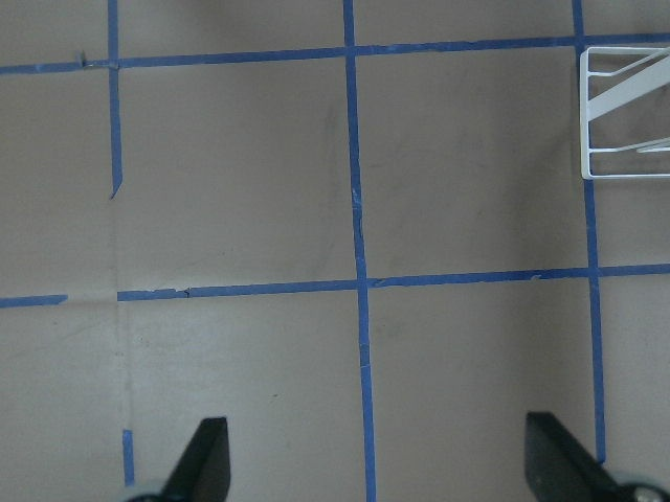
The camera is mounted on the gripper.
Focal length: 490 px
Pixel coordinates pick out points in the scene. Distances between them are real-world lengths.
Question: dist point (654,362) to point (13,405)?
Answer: 660 mm.

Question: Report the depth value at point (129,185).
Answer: 497 mm.

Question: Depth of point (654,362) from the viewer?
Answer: 498 mm.

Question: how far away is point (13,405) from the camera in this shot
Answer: 496 mm.

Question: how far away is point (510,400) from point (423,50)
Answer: 369 mm.

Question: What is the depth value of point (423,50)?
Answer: 498 mm.

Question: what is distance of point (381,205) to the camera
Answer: 497 mm.

